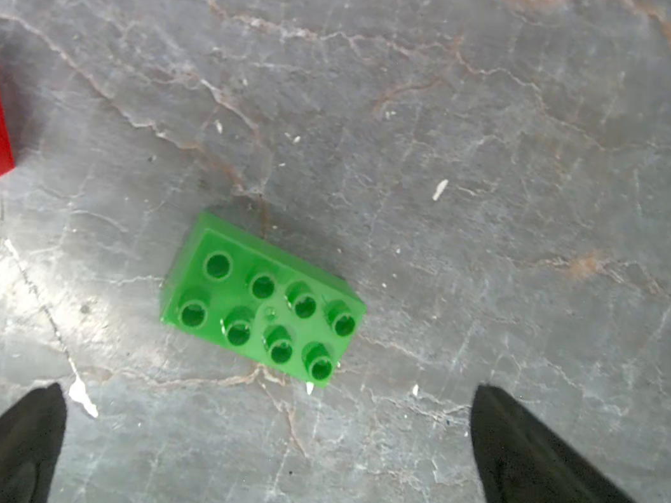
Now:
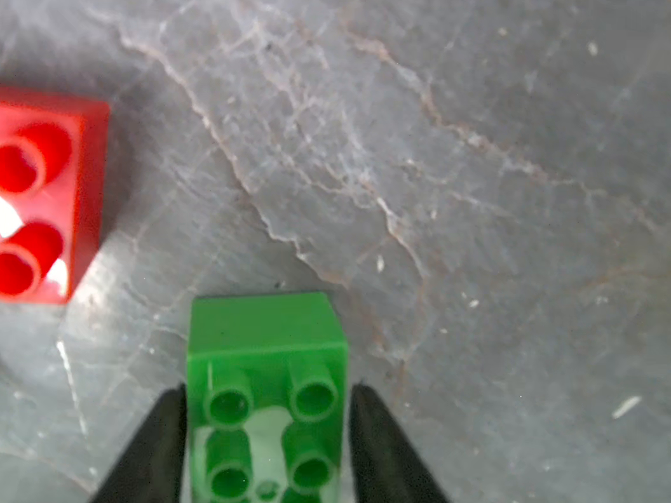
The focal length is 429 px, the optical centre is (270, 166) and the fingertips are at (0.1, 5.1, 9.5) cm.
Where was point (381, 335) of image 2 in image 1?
[237, 178]
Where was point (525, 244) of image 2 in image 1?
[318, 87]
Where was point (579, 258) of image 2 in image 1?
[361, 88]
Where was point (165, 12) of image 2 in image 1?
out of view
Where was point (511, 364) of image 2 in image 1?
[341, 177]
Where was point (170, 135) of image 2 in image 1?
[41, 71]
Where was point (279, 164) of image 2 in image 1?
[123, 73]
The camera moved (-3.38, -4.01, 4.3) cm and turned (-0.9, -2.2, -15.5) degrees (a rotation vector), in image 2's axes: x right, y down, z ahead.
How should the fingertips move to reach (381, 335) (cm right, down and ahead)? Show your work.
In image 1: (237, 178)
Lens distortion: small
Corrected for the turn = (237, 178) rotated by (0.9, 2.2, 15.5) degrees = (252, 164)
Parallax in y = 164 - 335 = -171 px
Pixels from centre = 164 - 166 = -2 px
Depth = (focal length × move down - pixels from centre × move ahead) / parallax = (429 × (-4.01) - (-2) × 4.3) / (-171) = (-1720.29 - (-8.6)) / (-171) = -1711.69 / (-171) = 10.0 cm
Right of the camera ≈ 2.6 cm
Down from the camera ≈ 3.7 cm
Offset = (right, down, depth) - fingertips = (2.6, 3.7, 10.0) - (0.1, 5.1, 9.5) = (2.5, -1.4, 0.5) cm
Between the fingers? maybe
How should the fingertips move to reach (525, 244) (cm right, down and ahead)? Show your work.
In image 1: (318, 87)
Lens distortion: small
Corrected for the turn = (318, 87) rotated by (0.9, 2.2, 15.5) degrees = (355, 98)
Parallax in x = 355 - 525 = -170 px
Pixels from centre = 355 - 270 = 85 px
Depth = (focal length × move right - pixels from centre × move ahead) / parallax = (429 × (-3.38) - 85 × 4.3) / (-170) = (-1450.02 - 365.5) / (-170) = -1815.52 / (-170) = 10.7 cm
Right of the camera ≈ 6.4 cm
Down from the camera ≈ 1.8 cm
Offset = (right, down, depth) - fingertips = (6.4, 1.8, 10.7) - (0.1, 5.1, 9.5) = (6.3, -3.3, 1.2) cm
Between the fingers? no
